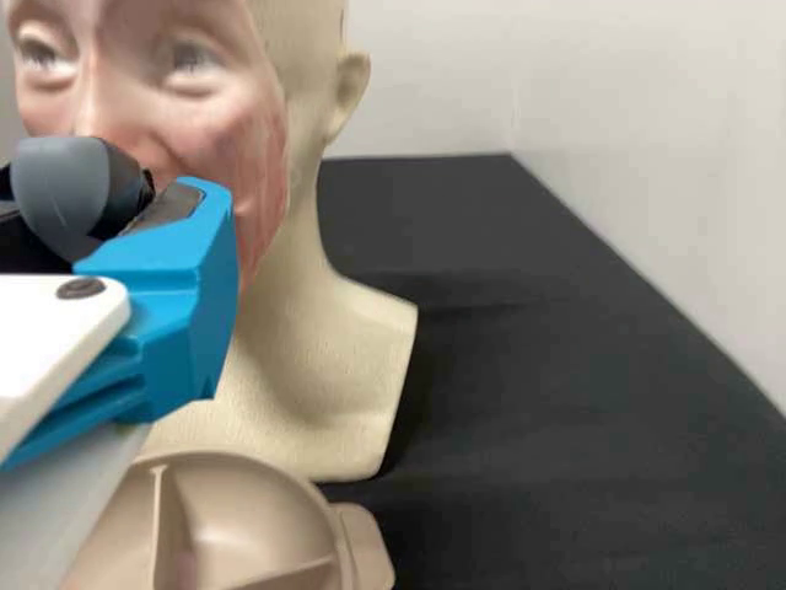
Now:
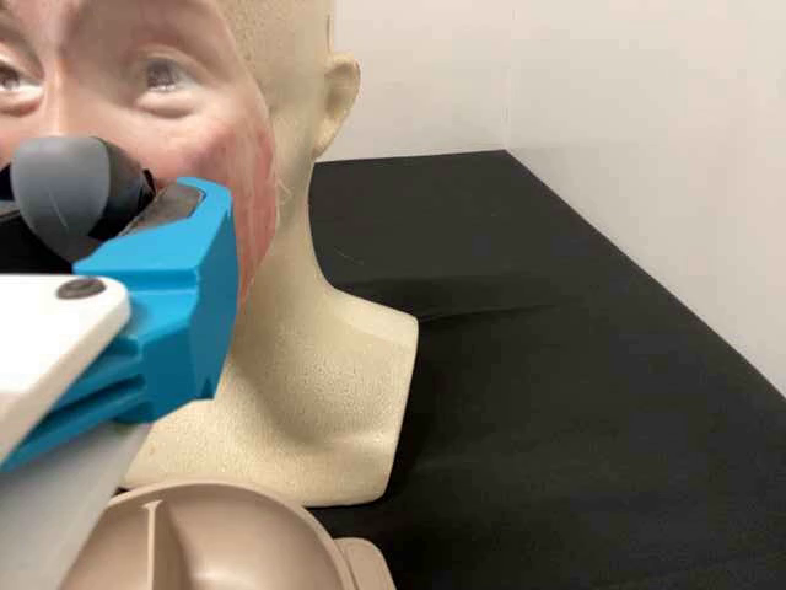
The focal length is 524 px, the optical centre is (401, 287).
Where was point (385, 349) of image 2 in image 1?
[384, 334]
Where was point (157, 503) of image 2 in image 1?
[164, 468]
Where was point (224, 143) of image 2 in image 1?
[242, 123]
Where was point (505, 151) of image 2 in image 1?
[509, 154]
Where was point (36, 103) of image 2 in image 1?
[70, 80]
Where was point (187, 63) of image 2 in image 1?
[211, 45]
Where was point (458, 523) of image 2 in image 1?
[449, 500]
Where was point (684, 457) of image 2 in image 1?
[669, 448]
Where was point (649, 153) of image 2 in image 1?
[649, 157]
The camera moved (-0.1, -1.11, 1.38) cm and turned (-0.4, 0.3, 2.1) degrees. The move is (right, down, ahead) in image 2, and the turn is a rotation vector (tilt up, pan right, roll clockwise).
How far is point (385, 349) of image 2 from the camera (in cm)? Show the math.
Same point in image 1: (384, 334)
Lens distortion: small
With the camera's turn undone = (384, 334) rotated by (0.4, -0.3, -2.1) degrees = (383, 331)
Shift in y = 331 - 349 = -18 px
Pixels from centre = 331 - 287 = 44 px
Depth = (focal length · move down - pixels from centre · move ahead) / shift = (524 · (-1.11) - 44 · 1.38) / (-18) = (-581.64 - 60.72) / (-18) = -642.36 / (-18) = 35.7 cm
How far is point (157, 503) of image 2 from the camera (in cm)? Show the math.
Same point in image 1: (164, 468)
Lens distortion: small
With the camera's turn undone = (164, 468) rotated by (0.4, -0.3, -2.1) degrees = (168, 473)
Shift in y = 473 - 503 = -30 px
Pixels from centre = 473 - 287 = 186 px
Depth = (focal length · move down - pixels from centre · move ahead) / shift = (524 · (-1.11) - 186 · 1.38) / (-30) = (-581.64 - 256.68) / (-30) = -838.32 / (-30) = 27.9 cm
